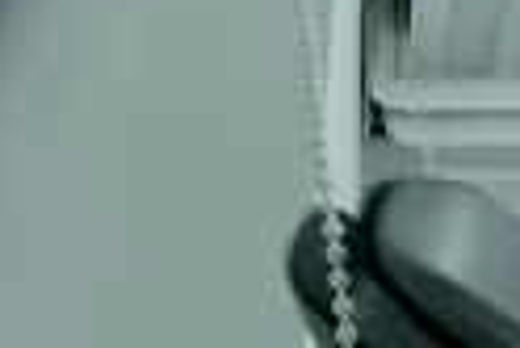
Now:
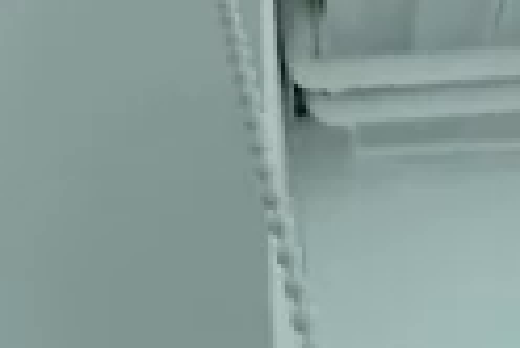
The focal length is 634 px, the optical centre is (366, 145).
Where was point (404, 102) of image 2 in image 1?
[481, 128]
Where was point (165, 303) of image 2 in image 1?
[221, 251]
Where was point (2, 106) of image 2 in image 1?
[99, 78]
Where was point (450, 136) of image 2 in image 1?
out of view
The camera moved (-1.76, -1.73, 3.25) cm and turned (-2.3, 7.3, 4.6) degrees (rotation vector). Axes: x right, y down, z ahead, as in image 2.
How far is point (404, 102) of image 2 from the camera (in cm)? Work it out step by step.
In image 1: (481, 128)
Lens distortion: small
Without the rotation = (481, 128) rotated by (2.3, -7.3, -4.6) degrees = (397, 97)
Parallax in x = 397 - 404 = -7 px, too small to triangulate
Depth by eye ≈ 181.6 cm
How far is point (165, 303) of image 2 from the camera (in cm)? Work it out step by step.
In image 1: (221, 251)
Lens distortion: too large to triangulate
Depth by eye ≈ 22.5 cm
